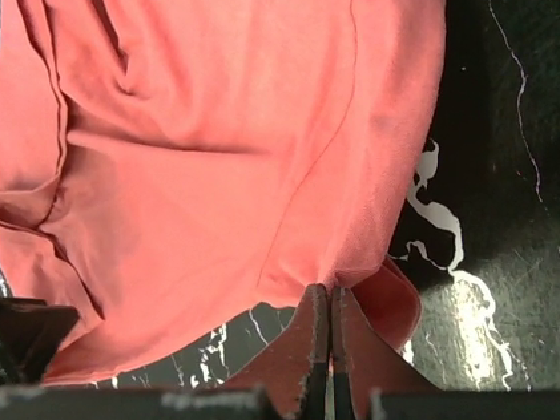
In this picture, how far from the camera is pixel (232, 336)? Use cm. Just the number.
36.8
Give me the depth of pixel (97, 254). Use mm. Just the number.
444
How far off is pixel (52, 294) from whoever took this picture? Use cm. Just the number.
47.7
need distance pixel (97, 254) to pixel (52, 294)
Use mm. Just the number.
72
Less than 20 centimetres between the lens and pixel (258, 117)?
No
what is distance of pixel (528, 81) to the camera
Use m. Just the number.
0.221
